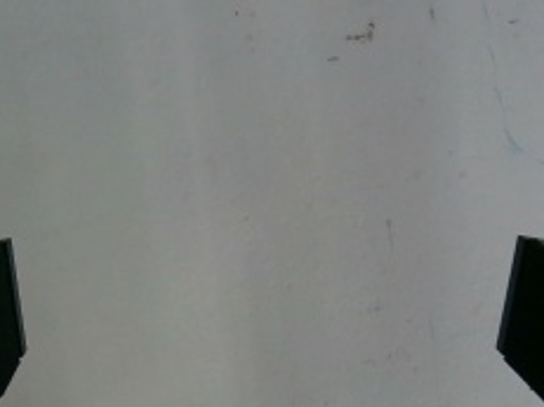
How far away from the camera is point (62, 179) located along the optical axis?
0.794ft

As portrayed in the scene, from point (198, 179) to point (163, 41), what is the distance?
2.71 inches

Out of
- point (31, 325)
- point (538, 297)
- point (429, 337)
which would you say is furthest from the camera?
point (429, 337)

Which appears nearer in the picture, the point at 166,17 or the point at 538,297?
the point at 538,297

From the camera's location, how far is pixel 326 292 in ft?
0.851

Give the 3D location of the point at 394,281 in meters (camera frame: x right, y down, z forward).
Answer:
(0.060, 0.039, 0.263)

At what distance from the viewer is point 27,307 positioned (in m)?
0.243

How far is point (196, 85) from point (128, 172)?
5.4 centimetres

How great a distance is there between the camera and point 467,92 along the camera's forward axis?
0.862ft

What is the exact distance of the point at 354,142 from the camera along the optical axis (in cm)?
25.8

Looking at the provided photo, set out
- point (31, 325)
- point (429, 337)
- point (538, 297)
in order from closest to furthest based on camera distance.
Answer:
point (538, 297), point (31, 325), point (429, 337)

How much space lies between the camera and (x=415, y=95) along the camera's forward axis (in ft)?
0.853

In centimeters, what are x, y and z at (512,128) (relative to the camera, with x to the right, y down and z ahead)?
(11.5, -3.6, 26.6)

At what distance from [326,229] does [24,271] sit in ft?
0.499

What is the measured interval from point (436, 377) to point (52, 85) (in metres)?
0.240

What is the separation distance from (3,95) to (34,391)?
15.1 centimetres

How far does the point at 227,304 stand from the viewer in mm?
254

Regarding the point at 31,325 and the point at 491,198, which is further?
the point at 491,198

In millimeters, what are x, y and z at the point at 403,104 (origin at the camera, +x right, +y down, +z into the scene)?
(62, -47, 259)

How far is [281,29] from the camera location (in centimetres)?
25.1

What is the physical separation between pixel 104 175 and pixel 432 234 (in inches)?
6.45

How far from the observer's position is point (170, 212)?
249 millimetres
